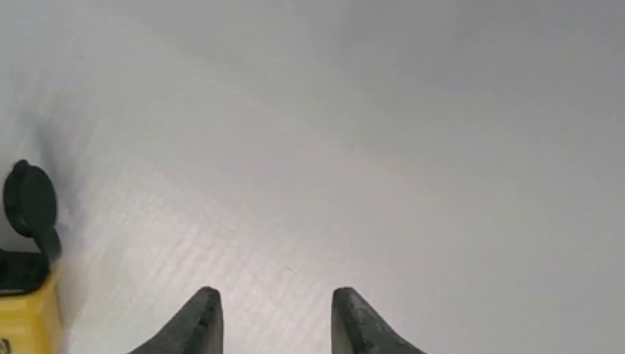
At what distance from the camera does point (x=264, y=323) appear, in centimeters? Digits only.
22.4
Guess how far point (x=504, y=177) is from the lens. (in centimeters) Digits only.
20.8
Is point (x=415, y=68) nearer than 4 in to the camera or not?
Nope
